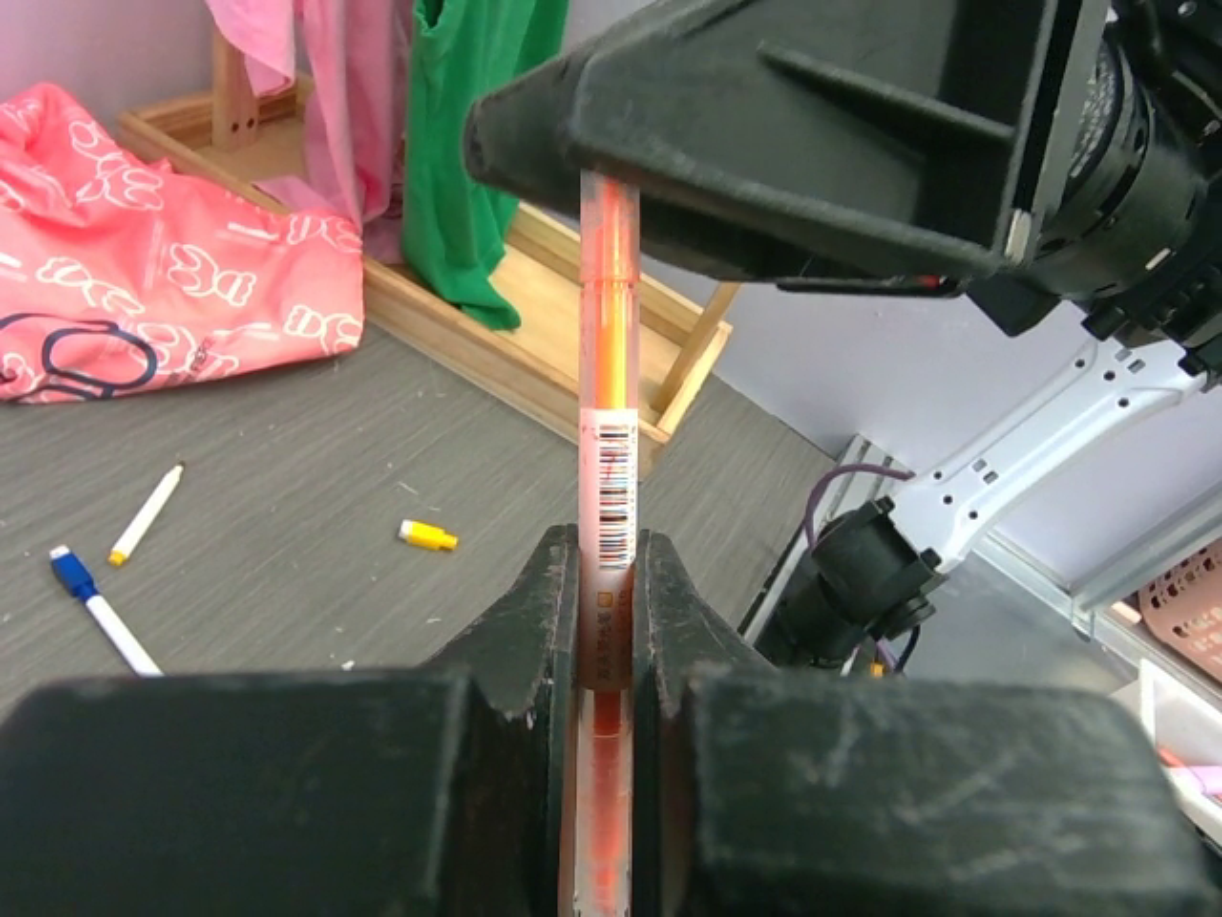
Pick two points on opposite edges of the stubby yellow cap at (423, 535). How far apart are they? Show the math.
Real span ≈ 4.3 cm
Edge pixels: (399, 528), (458, 545)
Apparent span = √((458 − 399)² + (545 − 528)²) = 61 px
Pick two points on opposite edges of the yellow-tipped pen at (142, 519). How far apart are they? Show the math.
Real span ≈ 8.1 cm
Edge pixels: (112, 565), (180, 465)
Apparent span = √((180 − 112)² + (565 − 465)²) = 121 px
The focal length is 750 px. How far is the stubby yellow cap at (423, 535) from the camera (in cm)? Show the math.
Distance from the camera = focal length × real span / apparent span = 750 × 4.3 / 61 = 52.9 cm
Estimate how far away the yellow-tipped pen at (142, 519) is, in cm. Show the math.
Distance from the camera = focal length × real span / apparent span = 750 × 8.1 / 121 = 50.2 cm
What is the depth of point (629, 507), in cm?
12.2
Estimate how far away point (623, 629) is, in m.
0.122
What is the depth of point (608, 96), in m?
0.100
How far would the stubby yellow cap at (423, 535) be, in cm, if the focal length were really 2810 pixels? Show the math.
Distance from the camera = focal length × real span / apparent span = 2810 × 4.3 / 61 = 198.1 cm
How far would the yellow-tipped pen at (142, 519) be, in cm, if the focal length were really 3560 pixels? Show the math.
Distance from the camera = focal length × real span / apparent span = 3560 × 8.1 / 121 = 238.3 cm
